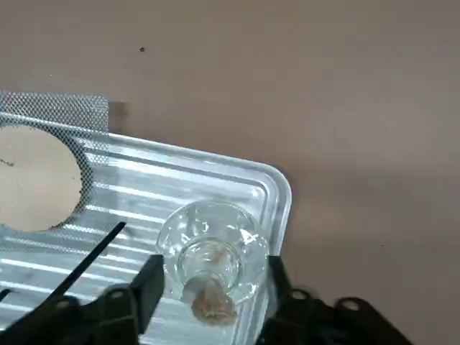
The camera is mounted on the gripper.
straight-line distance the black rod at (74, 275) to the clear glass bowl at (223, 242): 3.7 inches
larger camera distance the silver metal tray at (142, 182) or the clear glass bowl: the silver metal tray
